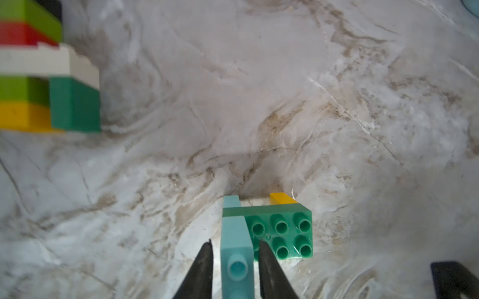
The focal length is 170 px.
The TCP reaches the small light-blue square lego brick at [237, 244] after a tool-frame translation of 0.0 cm to the right, 1.8 cm up and 1.0 cm back.
